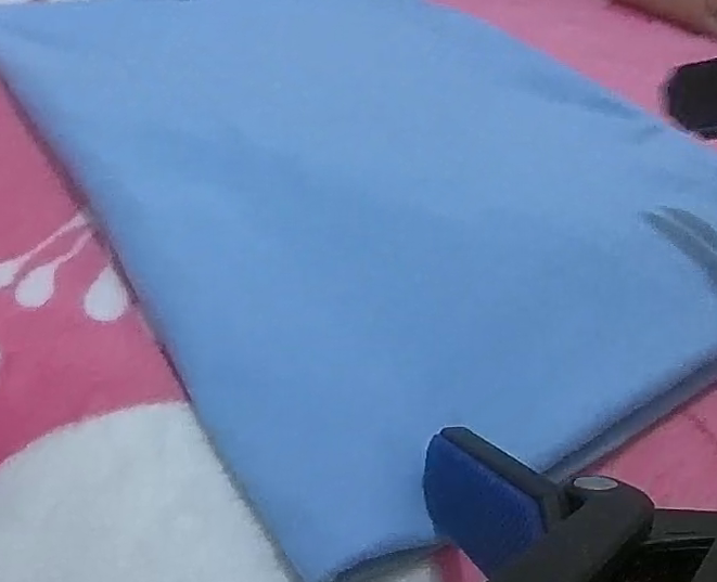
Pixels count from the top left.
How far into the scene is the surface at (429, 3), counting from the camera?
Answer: 38.9 centimeters
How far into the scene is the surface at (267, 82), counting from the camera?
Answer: 27.4 centimeters
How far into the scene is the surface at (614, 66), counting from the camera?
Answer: 40.3 centimeters
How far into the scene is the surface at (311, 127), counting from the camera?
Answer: 25.1 centimeters
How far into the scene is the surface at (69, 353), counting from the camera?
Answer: 16.8 centimeters
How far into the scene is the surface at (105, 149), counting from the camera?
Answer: 21.8 centimeters
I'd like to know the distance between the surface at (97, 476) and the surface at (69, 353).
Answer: 3.5 centimeters
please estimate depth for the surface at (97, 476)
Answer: 14.4 centimeters
